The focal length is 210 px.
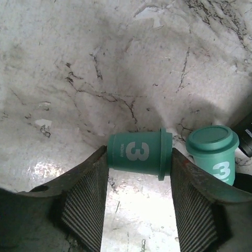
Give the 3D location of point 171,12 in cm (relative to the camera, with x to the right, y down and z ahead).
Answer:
(3.3, -8.1, 14.3)

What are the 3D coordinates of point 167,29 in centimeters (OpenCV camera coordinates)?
(3.0, -7.0, 14.5)

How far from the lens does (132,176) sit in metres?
0.163

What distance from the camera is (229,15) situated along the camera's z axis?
0.146 meters

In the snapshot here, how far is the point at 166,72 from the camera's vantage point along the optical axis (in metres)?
0.150

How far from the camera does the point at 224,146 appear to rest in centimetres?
12.8

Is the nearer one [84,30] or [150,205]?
[84,30]

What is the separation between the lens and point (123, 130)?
0.156 meters

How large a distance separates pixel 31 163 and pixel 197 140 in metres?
0.121

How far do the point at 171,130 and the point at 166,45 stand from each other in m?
0.064

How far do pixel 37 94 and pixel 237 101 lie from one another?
0.152 metres

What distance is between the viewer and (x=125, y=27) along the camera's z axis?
14.4 centimetres

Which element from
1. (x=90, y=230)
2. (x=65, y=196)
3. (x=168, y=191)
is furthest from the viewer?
(x=168, y=191)

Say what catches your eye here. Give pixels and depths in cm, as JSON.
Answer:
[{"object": "teal capsule", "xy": [134, 153], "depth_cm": 13.1}]

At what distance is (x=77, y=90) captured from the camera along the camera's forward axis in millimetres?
149

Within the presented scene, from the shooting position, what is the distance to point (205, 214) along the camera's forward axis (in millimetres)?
64

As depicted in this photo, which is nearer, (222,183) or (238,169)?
(222,183)

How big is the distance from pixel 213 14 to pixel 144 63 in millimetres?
63
